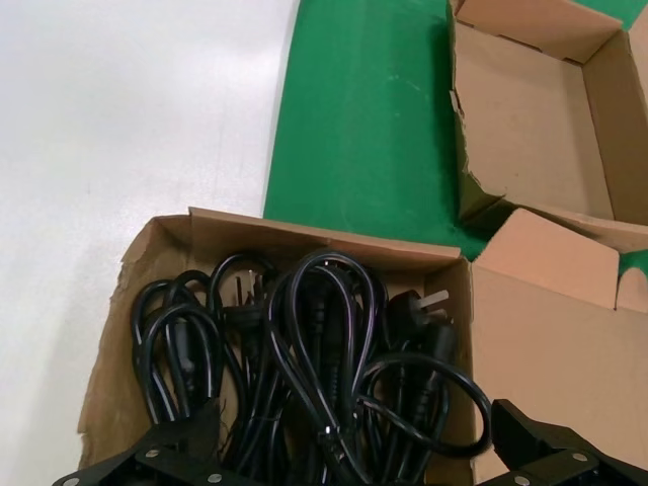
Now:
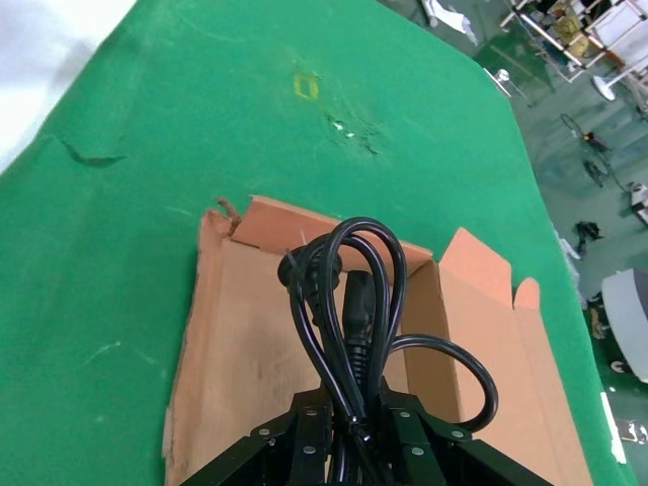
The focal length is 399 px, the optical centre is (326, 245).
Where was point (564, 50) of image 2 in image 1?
out of view
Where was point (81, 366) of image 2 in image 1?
[381, 84]
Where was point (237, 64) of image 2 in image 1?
out of view
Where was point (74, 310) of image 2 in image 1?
[369, 54]
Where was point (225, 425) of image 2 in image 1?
[470, 130]
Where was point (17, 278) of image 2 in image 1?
[336, 33]
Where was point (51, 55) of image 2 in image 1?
out of view
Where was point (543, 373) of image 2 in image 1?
out of view
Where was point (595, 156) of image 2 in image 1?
out of view
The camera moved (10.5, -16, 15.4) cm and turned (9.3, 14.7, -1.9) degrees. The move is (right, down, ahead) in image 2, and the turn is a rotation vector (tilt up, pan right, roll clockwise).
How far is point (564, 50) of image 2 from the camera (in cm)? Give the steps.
In image 1: out of view, so can't triangulate
Depth by eye ≈ 400.2 cm
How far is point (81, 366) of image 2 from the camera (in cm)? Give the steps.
In image 1: (381, 84)
Lens distortion: small
With the camera's turn undone = (381, 84) rotated by (-9.3, -14.7, 1.9) degrees = (282, 156)
Shift in y = 156 − 366 = -210 px
Pixels from centre = 156 − 245 = -89 px
Depth = (focal length × move down − pixels from centre × move ahead) ÷ shift = (399 × (-16) − (-89) × 15.4) ÷ (-210) = (-6384 − (-1370.6)) ÷ (-210) = -5013.4 ÷ (-210) = 23.9 cm
